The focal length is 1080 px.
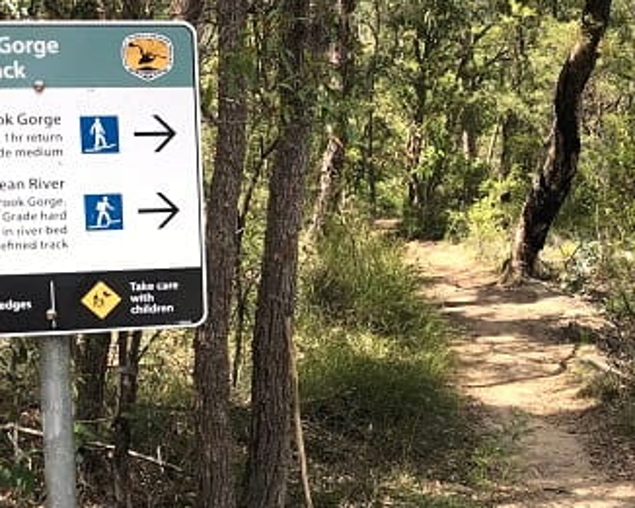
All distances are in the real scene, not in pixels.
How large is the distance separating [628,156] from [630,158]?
0.03m

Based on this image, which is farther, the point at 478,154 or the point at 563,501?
the point at 478,154

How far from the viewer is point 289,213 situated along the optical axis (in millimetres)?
4828

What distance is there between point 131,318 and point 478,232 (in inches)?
553

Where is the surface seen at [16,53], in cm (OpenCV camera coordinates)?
(-59, -39, 224)

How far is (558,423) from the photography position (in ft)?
27.5

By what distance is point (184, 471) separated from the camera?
16.6ft

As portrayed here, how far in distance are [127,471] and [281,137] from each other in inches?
61.4

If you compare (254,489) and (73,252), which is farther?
(254,489)

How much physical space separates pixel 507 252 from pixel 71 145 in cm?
1272

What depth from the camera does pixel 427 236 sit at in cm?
1744

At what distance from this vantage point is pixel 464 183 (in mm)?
18106

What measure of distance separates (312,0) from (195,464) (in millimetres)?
2037

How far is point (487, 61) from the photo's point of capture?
1753 centimetres

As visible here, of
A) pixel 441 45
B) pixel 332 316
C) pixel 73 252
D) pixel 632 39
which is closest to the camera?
pixel 73 252

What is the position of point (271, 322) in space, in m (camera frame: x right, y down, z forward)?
(-0.20, 0.31, 4.91)

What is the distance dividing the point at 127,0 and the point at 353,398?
355cm

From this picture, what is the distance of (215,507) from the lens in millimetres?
4573

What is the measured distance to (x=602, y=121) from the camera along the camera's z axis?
1129cm

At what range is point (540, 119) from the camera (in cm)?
1608

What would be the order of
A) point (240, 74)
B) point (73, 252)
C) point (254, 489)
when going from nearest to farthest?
point (73, 252)
point (240, 74)
point (254, 489)

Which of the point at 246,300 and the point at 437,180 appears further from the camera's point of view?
the point at 437,180

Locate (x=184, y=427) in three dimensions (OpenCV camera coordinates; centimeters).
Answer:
(-65, 86, 537)
